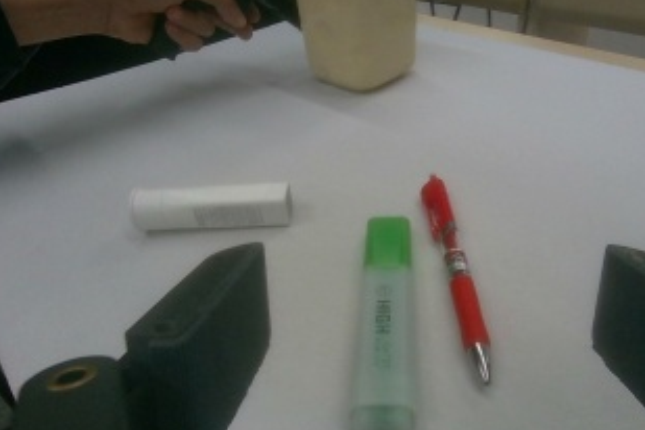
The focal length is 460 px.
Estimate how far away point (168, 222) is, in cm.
26.2
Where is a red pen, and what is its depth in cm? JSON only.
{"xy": [435, 197], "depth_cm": 26.7}
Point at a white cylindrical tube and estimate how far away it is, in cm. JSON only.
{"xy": [251, 205], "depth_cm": 25.8}
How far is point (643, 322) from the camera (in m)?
0.09
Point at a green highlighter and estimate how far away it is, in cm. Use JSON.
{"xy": [383, 412], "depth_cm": 16.2}
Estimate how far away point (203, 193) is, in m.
0.26
